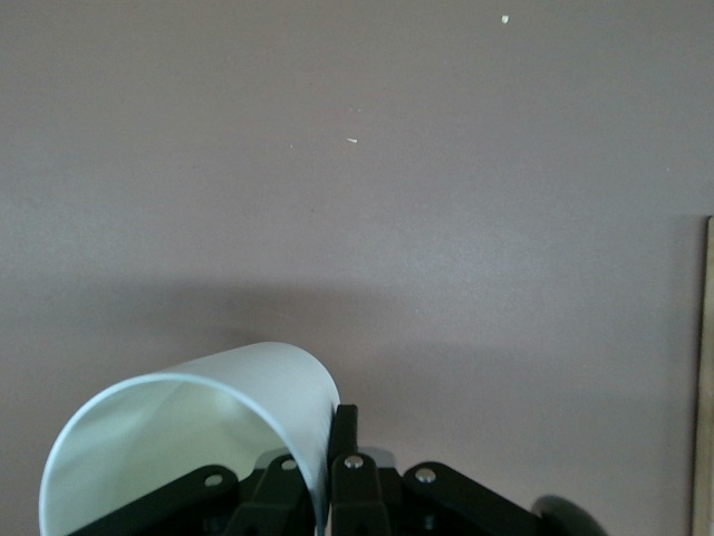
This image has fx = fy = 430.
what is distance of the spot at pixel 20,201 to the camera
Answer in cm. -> The camera is separated from the spot at pixel 20,201 by 27.8 centimetres.
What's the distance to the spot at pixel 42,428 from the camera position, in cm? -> From the lens, the spot at pixel 42,428 is about 27.3 centimetres away.
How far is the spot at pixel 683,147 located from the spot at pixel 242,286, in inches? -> The direct distance between the spot at pixel 683,147 and the spot at pixel 242,286 works out to 11.5 inches.
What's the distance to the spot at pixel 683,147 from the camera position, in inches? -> From where the picture was taken, the spot at pixel 683,147 is about 10.7 inches away.
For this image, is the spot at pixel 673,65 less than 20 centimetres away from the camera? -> no
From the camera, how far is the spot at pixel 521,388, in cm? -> In camera coordinates, the spot at pixel 521,388 has a depth of 26.8 centimetres.
